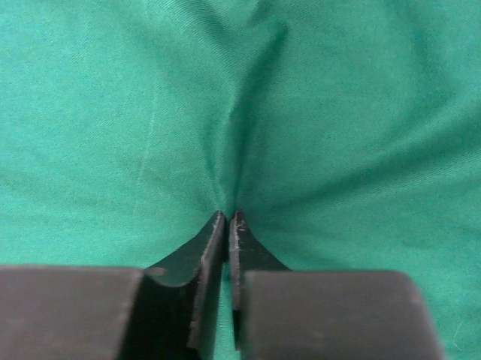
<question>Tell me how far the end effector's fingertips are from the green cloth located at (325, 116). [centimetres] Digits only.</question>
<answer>6.7</answer>
